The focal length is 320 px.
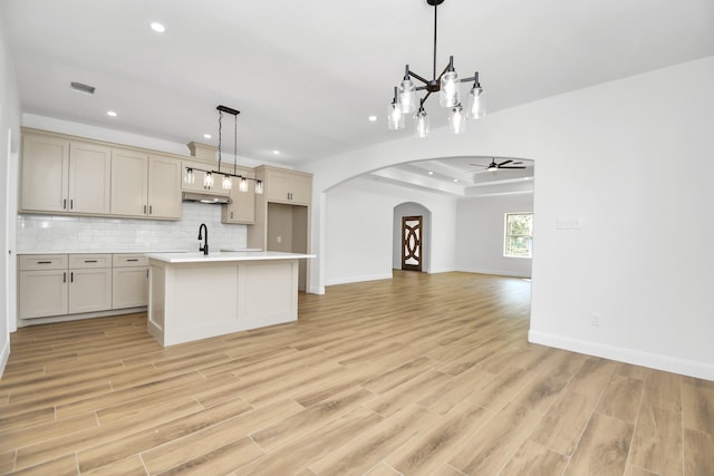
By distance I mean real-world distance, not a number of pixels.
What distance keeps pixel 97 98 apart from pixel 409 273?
9033mm

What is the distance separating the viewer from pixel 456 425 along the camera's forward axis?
6.74 feet

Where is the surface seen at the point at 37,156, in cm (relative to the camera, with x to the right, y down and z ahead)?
(-415, -106, 415)

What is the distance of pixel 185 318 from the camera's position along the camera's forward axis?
3.53 metres

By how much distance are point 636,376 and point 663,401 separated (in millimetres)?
501

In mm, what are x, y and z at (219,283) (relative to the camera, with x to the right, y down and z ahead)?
(-1624, 539, 3770)

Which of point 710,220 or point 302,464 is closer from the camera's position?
point 302,464

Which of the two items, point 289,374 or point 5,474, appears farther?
point 289,374

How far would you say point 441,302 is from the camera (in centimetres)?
601

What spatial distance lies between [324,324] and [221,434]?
249 centimetres

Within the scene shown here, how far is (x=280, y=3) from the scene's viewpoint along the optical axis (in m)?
2.30

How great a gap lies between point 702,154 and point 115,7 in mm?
4977

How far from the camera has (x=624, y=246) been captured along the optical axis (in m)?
3.21

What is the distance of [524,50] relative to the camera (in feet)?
9.25

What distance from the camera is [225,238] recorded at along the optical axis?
6.30 m

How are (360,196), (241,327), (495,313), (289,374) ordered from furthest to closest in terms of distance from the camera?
(360,196) > (495,313) > (241,327) > (289,374)

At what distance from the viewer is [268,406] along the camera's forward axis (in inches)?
88.3

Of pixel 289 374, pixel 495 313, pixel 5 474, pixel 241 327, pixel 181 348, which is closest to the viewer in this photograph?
pixel 5 474

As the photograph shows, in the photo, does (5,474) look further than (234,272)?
No

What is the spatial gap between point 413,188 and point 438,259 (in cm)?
280

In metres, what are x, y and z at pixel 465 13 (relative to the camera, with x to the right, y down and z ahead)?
(0.80, -1.65, 2.35)

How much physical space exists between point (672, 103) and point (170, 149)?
6777 mm

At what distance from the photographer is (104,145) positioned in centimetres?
463
